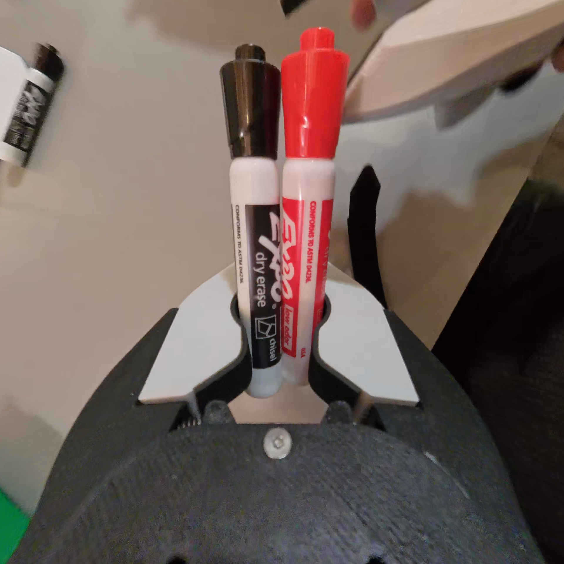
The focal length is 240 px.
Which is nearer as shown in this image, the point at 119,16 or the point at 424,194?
the point at 424,194

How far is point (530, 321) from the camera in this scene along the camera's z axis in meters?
0.21

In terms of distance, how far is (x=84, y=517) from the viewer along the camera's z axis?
0.133 ft

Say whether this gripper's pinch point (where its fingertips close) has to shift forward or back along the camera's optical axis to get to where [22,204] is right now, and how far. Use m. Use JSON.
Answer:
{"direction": "forward", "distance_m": 0.105}

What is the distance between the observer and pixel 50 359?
0.795 feet

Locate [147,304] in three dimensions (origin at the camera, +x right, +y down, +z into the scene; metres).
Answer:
(-0.131, 0.022, 0.229)

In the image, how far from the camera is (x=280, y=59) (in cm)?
21.3

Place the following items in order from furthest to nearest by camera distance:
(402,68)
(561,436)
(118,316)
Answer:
(118,316), (561,436), (402,68)

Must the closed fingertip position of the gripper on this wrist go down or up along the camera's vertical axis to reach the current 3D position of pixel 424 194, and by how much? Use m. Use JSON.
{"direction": "up", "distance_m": 0.063}

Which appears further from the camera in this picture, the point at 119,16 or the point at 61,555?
the point at 119,16

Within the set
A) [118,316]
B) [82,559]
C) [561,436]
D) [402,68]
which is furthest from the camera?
[118,316]

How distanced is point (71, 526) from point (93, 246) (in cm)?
26.3

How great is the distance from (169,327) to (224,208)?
6.33 inches

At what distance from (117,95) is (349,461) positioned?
1.114 ft

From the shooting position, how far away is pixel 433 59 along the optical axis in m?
0.06

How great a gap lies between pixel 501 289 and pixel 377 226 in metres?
0.15

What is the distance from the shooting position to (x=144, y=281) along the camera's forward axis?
0.755ft

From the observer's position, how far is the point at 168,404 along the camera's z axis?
0.201 feet

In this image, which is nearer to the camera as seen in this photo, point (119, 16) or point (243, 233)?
point (243, 233)

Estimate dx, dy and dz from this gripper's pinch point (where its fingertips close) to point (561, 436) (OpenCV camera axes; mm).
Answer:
(197, 117, 20)

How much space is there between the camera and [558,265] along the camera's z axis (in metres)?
0.23

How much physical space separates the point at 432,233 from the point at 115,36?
14.06 inches

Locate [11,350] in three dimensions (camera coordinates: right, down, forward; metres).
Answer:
(-0.284, 0.072, 0.249)

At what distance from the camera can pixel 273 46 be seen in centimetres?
21.4

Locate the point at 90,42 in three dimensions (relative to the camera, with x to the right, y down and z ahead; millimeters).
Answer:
(-193, -242, 239)

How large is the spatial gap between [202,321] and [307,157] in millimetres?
65

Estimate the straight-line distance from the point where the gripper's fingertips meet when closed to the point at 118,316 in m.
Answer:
0.19
